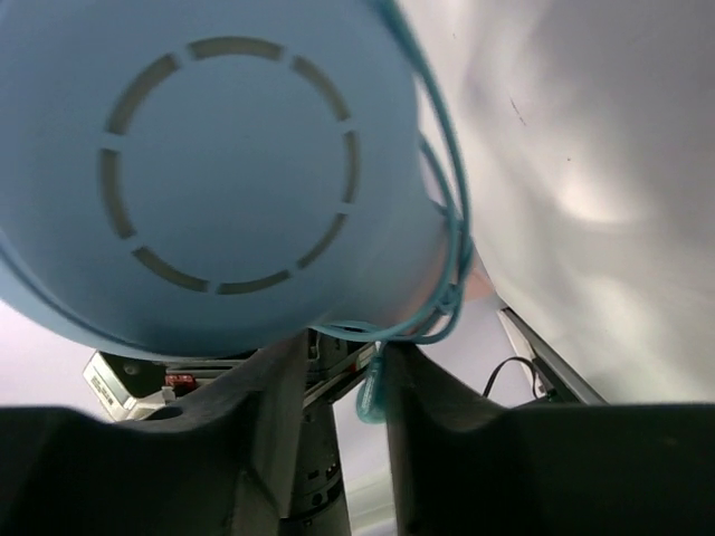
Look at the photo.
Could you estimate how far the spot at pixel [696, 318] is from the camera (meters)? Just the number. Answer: 0.12
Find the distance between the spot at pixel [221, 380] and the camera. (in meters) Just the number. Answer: 0.09
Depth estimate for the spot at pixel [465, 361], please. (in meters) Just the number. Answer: 0.70
